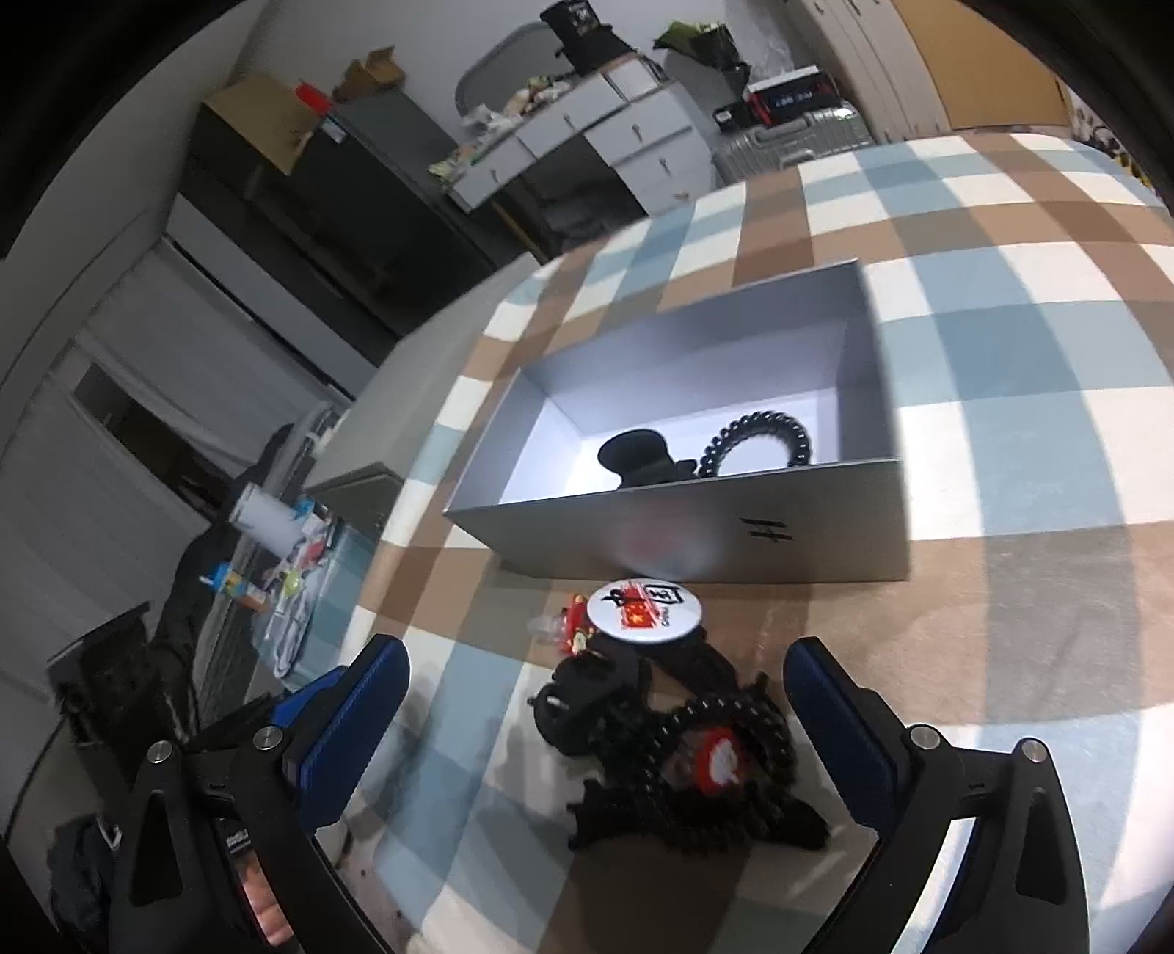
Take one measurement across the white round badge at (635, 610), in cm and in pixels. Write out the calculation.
True size: about 4.2 cm
Edges: (587, 610), (701, 610)
Size in pixels = 701 - 587 = 114 px
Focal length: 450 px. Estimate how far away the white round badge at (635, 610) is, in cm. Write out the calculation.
Distance from the camera = focal length * true size / size in pixels = 450 * 4.2 / 114 = 16.6 cm
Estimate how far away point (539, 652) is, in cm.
20.7
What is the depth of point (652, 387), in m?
0.223
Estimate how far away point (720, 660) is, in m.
0.141
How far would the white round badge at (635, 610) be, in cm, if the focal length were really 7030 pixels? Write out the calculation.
Distance from the camera = focal length * true size / size in pixels = 7030 * 4.2 / 114 = 259.0 cm
